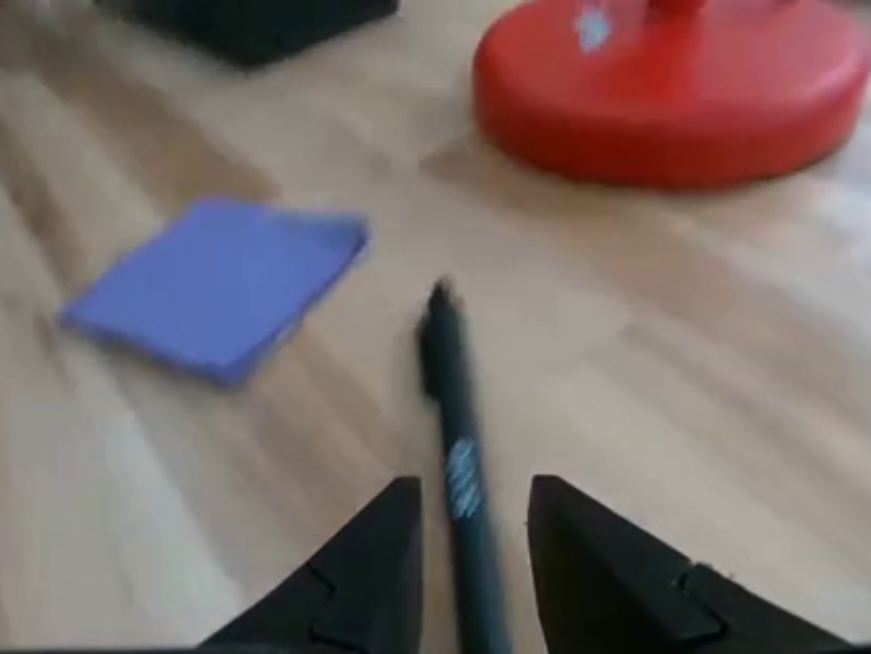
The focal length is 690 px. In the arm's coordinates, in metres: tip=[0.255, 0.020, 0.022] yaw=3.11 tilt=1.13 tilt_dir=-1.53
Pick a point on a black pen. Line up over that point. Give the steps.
Black pen: at (462, 481)
Going straight down, the gripper lands at: (502, 609)
Error right in the picture ≈ -0.006 m
Error up in the picture ≈ 0.029 m
Picture right, in the arm's axes = (cos(yaw), sin(yaw)) = (cos(3.11), sin(3.11)) = (-1.000, 0.032)
Picture up, in the arm's axes = (-sin(yaw), cos(yaw)) = (-0.032, -1.000)
Move = error right × picture right + error up × picture up = -0.006 × (-1.000, 0.032) + 0.029 × (-0.032, -1.000) = (0.005, -0.029) m
New position = tip + move = (0.255, 0.020) + (0.005, -0.029) = (0.260, -0.009) m
Distance to move = √(0.005² + (-0.029)²) = 0.029 m
Lined up to begin with (within 0.02 m)? 0.029 ≥ 0.02, so no
